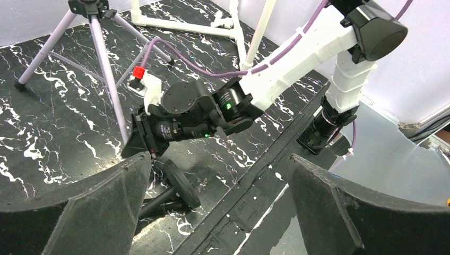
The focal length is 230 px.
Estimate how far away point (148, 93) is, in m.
0.403
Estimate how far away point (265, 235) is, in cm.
48.7
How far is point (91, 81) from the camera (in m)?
0.618
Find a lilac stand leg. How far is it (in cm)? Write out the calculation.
Pixel: (96, 28)
Opposite edges: (92, 15), (126, 143)
Size in the image = √((126 - 92)² + (143 - 15)²) = 132 px
True size ≈ 24.1 cm
Depth = focal length · true size / size in the image = 230 · 24.1 / 132 = 42.0 cm
